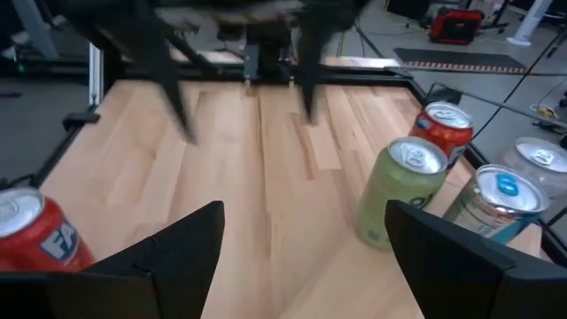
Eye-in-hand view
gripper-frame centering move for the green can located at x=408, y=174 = right 11 cm, down 5 cm
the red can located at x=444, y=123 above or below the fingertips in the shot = above
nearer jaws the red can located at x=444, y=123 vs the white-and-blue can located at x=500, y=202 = the white-and-blue can
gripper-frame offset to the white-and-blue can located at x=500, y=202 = right 16 cm, down 5 cm, forward 10 cm
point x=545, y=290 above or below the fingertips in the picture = below
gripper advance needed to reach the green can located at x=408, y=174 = 15 cm
